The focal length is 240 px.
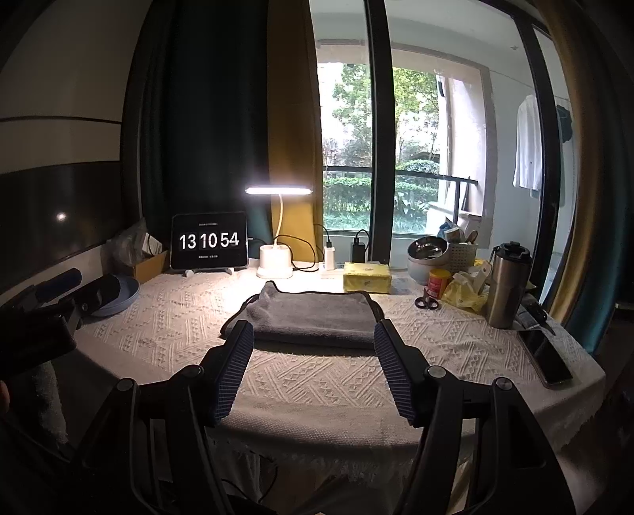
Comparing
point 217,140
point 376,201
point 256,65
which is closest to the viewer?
point 256,65

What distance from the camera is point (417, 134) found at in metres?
2.53

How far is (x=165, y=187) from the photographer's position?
72.8 cm

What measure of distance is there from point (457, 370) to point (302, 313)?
31.3 cm

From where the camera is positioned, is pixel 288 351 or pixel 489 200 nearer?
pixel 288 351

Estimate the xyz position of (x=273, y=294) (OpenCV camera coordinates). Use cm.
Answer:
(-9.2, 8.3, 56.0)

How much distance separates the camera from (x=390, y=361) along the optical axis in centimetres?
9.1

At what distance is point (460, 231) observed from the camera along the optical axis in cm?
62.1

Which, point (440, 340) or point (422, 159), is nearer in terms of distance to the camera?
point (440, 340)

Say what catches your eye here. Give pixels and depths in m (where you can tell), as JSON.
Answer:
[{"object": "steel tumbler", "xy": [507, 285], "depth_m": 0.365}, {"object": "table", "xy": [317, 400], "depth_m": 0.286}, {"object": "phone", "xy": [545, 357]}, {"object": "scissors", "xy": [427, 303], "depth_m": 0.525}, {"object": "grey towel", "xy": [313, 317], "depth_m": 0.472}]

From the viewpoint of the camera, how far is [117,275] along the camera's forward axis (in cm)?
54.3

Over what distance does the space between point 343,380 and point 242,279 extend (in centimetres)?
43.3

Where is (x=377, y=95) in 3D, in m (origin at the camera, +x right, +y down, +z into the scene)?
(0.218, -0.557, 0.674)

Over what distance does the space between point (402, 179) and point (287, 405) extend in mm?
2637

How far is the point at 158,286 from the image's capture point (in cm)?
58.3

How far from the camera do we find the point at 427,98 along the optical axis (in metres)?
2.33

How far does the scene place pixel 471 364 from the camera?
1.026 feet

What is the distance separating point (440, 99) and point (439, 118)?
0.904 feet
